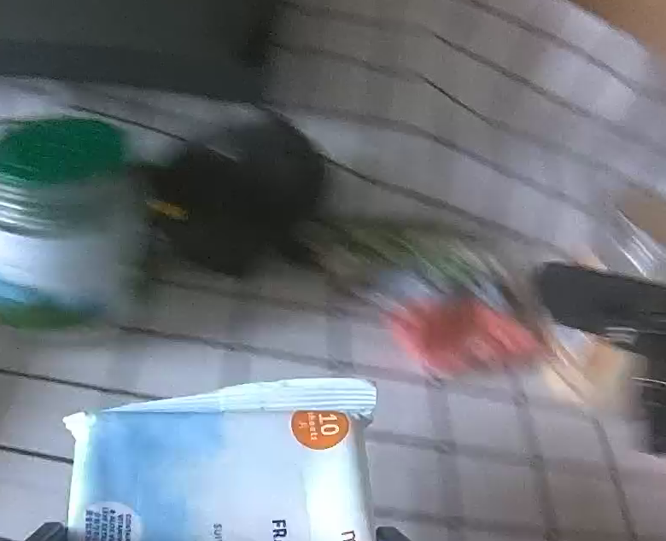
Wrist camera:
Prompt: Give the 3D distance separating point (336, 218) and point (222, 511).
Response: Roughly 27.1 centimeters

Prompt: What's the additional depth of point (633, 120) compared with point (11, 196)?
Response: Roughly 19.9 centimeters

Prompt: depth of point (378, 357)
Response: Roughly 29.5 centimeters

